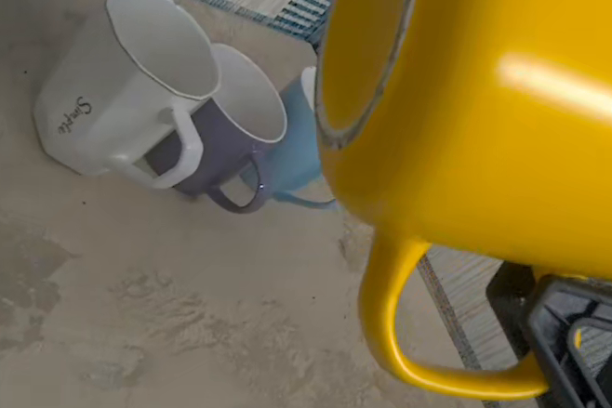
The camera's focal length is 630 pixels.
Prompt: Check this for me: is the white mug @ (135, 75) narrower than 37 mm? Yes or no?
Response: no

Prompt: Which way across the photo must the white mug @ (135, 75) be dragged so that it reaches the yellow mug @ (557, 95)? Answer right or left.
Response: right

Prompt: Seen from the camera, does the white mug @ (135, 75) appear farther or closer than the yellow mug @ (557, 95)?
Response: farther

